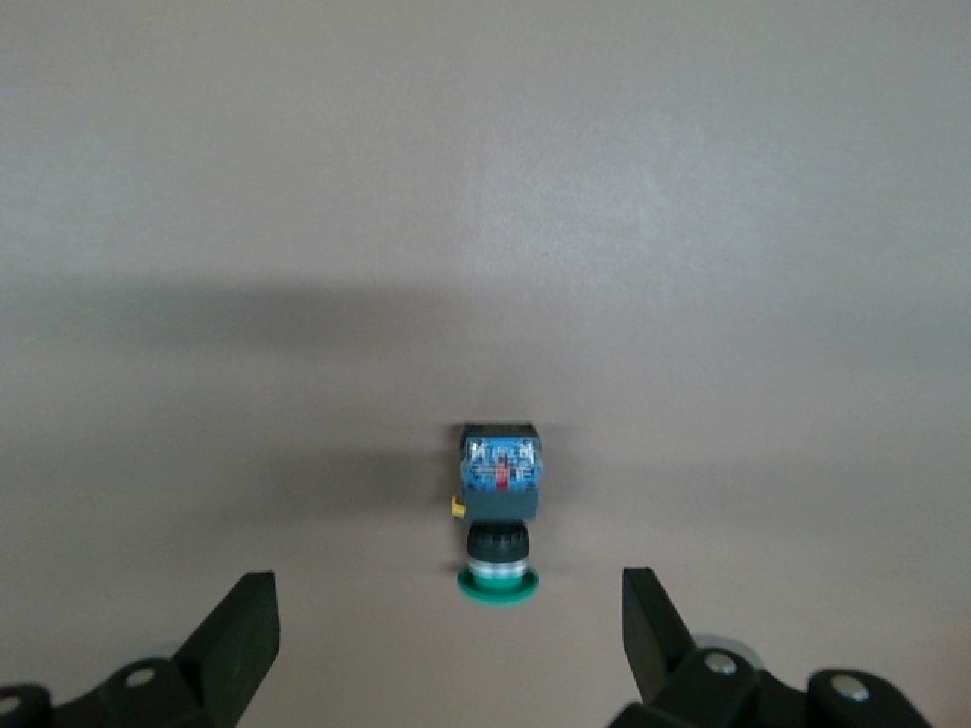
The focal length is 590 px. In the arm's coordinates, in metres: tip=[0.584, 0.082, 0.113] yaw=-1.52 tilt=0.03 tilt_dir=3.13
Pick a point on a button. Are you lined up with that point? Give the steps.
Button: at (499, 516)
Where the gripper would land: (461, 480)
Gap right in the picture ≈ 0.016 m
Gap up in the picture ≈ -0.017 m
Picture right, in the arm's axes = (cos(yaw), sin(yaw)) = (cos(-1.52), sin(-1.52)) = (0.051, -0.999)
Picture up, in the arm's axes = (-sin(yaw), cos(yaw)) = (0.999, 0.051)
Move = gap right × picture right + gap up × picture up = 0.016 × (0.051, -0.999) + (-0.017) × (0.999, 0.051) = (-0.016, -0.017) m
Target = tip + move = (0.584, 0.082) + (-0.016, -0.017) = (0.568, 0.065) m
Distance to move = √((-0.016)² + (-0.017)²) = 0.023 m
Lined up (within 0.02 m)? 0.023 ≥ 0.02, so no
